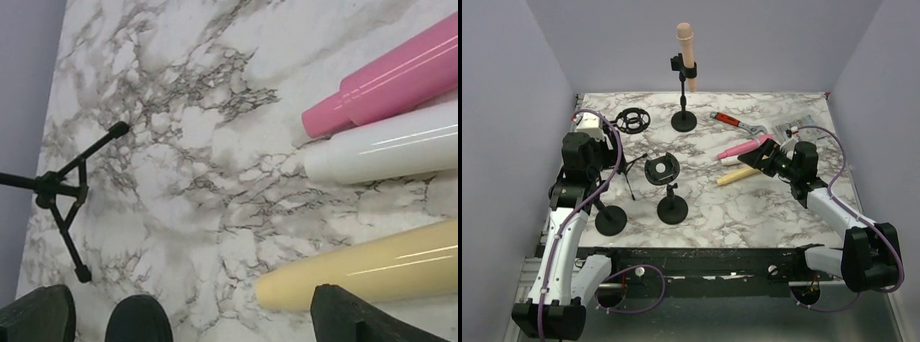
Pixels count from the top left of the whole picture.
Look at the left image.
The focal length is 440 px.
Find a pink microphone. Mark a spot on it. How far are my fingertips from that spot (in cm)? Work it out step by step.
Where the fingertips would meet: at (188, 294), depth ≈ 14.9 cm
Pink microphone: at (449, 56), depth ≈ 20.7 cm
Forward = object depth - fingertip depth = 20.7 - 14.9 = 5.8 cm
Right of the fingertips ≈ 12.2 cm
Down from the fingertips ≈ -10.6 cm
Total distance = √(forward² + right² + down²) = √(5.8² + 12.2² + (-10.6)²) = 17.2 cm
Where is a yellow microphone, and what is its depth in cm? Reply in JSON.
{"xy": [416, 262], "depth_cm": 20.5}
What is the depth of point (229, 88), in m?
0.38
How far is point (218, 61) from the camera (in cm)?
39.5
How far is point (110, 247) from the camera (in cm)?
51.2
